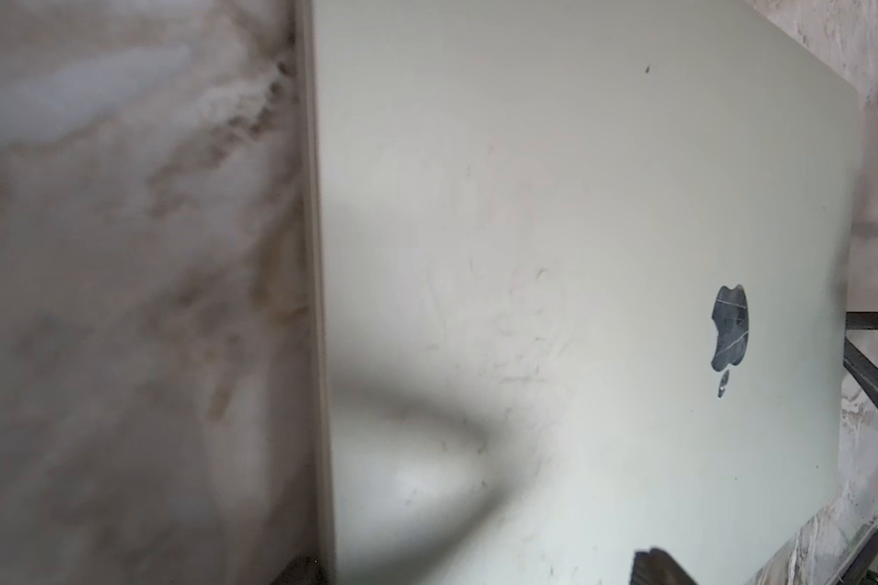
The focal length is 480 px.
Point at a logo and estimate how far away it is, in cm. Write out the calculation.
Pixel: (728, 312)
Endpoints: (729, 379), (730, 288)
Span in pixels = √((730 - 729)² + (379 - 288)²) = 91 px
Actual span ≈ 3.2 cm
Depth = focal length · actual span / span in pixels = 480 · 3.2 / 91 = 16.9 cm
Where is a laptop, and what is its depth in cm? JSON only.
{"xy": [585, 149], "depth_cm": 11.8}
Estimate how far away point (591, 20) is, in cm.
11.7
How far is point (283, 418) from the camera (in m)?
0.08
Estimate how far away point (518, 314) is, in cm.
10.7
